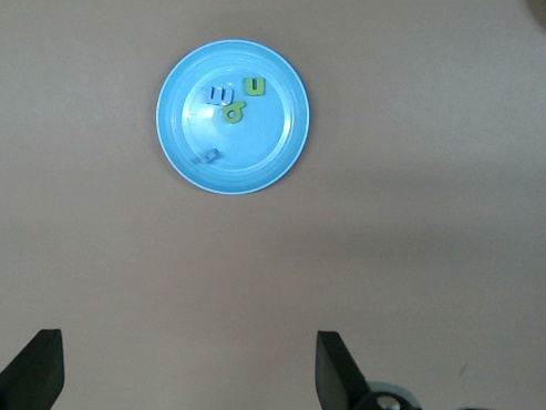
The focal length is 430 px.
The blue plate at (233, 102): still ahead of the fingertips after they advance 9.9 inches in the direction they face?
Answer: Yes
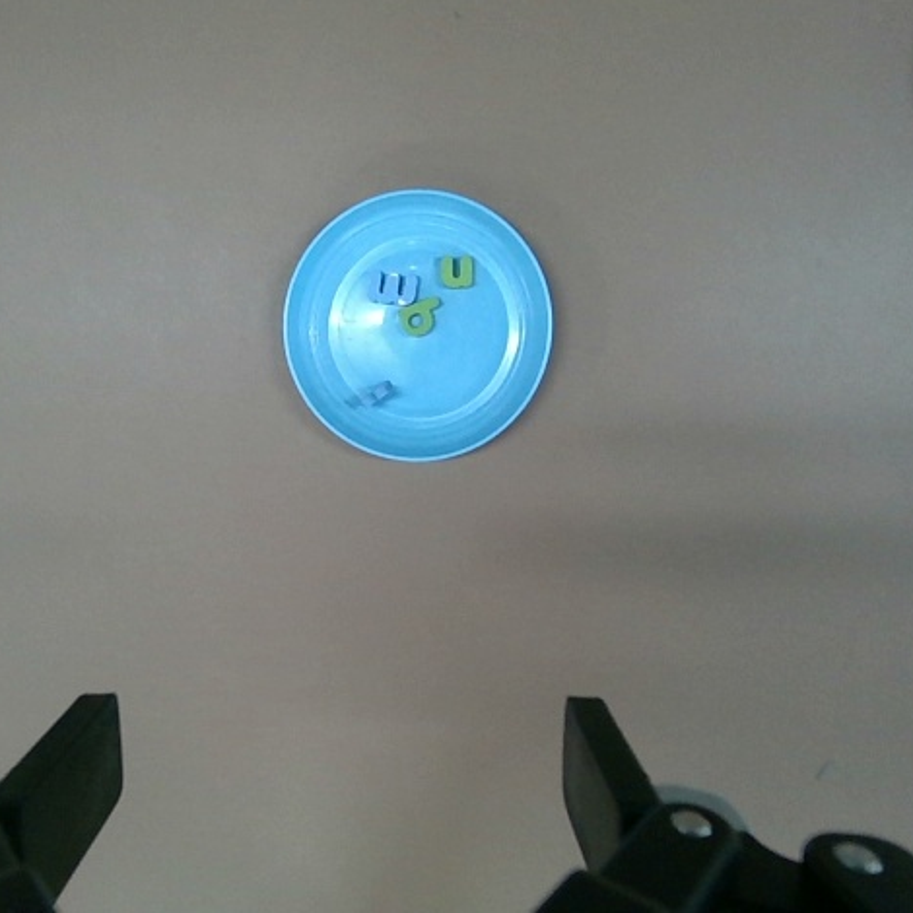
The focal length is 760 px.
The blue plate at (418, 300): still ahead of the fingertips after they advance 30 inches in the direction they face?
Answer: No
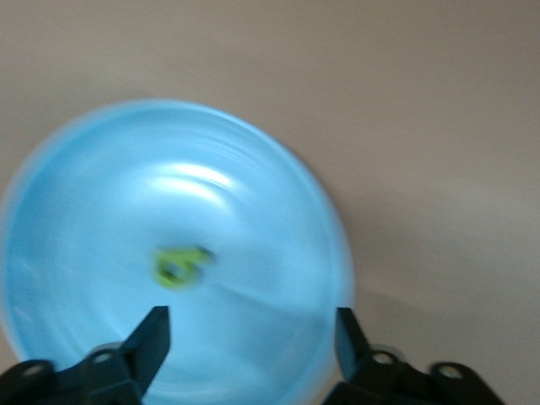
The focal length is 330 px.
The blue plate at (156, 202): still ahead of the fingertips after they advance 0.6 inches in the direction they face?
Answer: Yes
